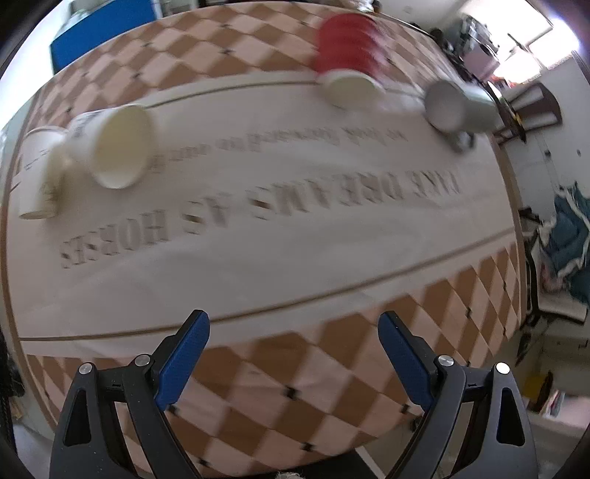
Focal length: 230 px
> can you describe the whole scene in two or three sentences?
a table is covered with a cream cloth that has a brown diamond border and printed words that look upside down from here. two white cups are on the left, with a red ribbed one and a grey one toward the far side. the dark fingers of a gripper reach in from the bottom, and there's some clutter in the background on the right.
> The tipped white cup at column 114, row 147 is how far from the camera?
approx. 12.5 cm
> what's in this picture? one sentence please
a black gripper with blue pads is over a table with a few cups on it.
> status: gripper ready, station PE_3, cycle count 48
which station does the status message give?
the station is PE_3.
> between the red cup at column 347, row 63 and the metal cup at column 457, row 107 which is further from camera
the metal cup
